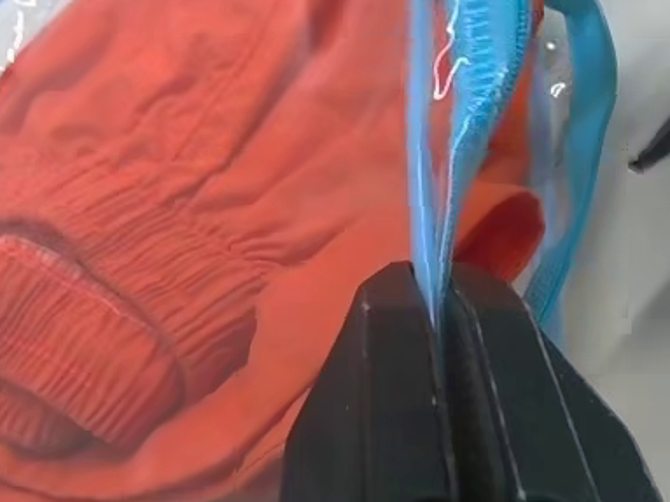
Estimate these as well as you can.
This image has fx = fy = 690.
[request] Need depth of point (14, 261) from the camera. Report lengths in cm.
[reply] about 15.9cm
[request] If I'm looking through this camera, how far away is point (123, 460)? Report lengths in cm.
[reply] about 14.6cm
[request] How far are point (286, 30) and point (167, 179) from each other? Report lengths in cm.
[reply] about 5.5cm
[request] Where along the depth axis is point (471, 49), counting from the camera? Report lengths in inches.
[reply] about 3.8in
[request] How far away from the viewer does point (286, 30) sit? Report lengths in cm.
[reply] about 19.2cm
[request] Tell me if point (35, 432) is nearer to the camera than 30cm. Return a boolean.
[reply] true
